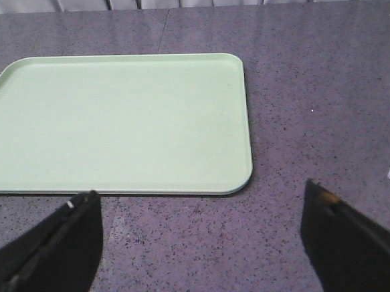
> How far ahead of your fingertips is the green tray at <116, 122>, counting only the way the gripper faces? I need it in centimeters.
30.6 cm
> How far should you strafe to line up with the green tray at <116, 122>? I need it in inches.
left 4.2 in
